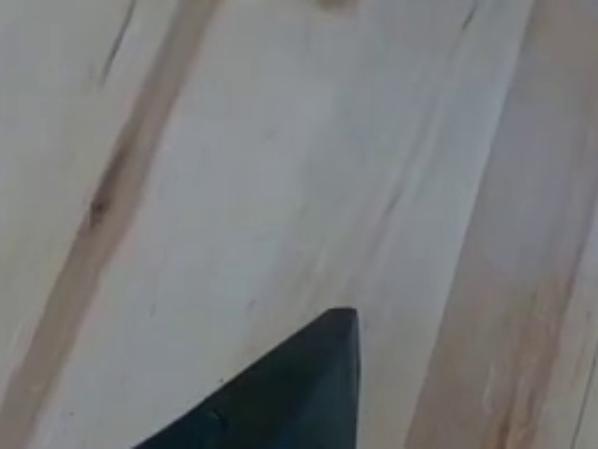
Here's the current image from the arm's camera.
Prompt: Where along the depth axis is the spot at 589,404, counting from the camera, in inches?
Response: 6.7 inches

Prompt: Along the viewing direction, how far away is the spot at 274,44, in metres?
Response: 0.192 metres

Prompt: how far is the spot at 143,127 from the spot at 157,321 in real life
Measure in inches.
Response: 1.9 inches

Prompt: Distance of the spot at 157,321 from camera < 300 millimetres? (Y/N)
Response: Y

